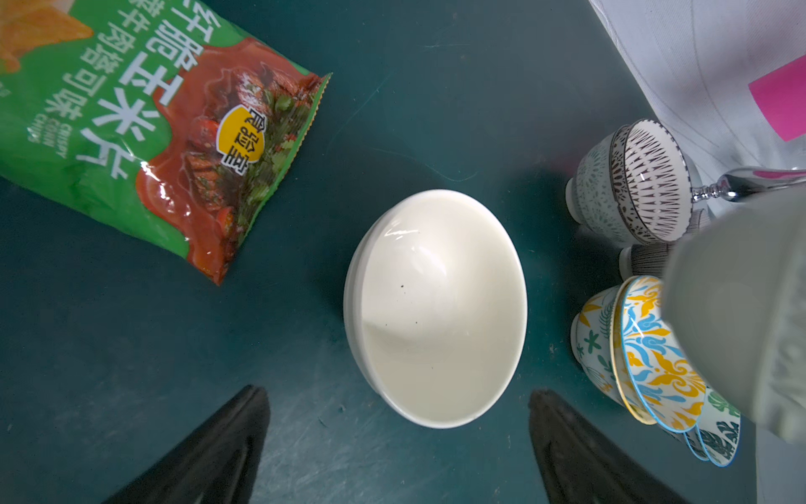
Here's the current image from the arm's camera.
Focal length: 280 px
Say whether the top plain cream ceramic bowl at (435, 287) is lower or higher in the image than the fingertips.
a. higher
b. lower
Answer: a
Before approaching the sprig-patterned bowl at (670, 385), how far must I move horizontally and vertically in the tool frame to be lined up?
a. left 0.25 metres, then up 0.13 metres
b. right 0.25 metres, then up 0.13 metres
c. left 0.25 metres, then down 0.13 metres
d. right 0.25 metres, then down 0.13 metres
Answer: d
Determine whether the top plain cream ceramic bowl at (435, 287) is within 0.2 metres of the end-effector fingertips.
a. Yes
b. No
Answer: a
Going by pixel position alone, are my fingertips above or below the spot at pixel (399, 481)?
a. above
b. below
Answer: a
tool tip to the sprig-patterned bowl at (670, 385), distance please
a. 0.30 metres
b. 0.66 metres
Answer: a
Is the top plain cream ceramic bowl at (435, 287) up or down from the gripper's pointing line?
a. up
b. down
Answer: b
